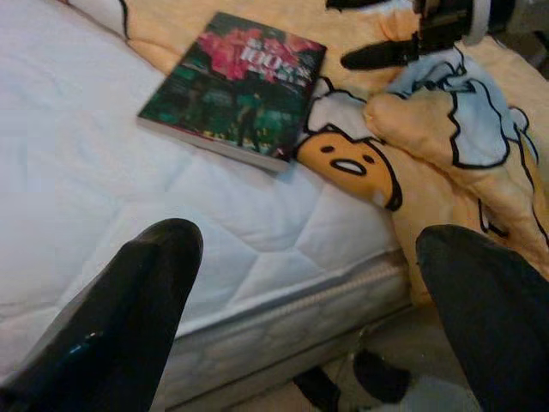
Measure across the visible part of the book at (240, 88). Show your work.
Physical size ≈ 13.1 cm
Endpoints: (176, 67), (305, 110)
Apparent size = √((305 − 176)² + (110 − 67)²) = 136 px
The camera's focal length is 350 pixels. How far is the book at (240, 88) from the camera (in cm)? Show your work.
Distance from the camera = focal length × physical size / apparent size = 350 × 13.1 / 136 = 33.7 cm
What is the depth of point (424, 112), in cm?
33.2
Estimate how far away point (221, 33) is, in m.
0.372
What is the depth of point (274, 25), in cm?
40.5
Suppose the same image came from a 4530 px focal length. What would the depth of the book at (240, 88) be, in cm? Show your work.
Distance from the camera = focal length × physical size / apparent size = 4530 × 13.1 / 136 = 436.3 cm
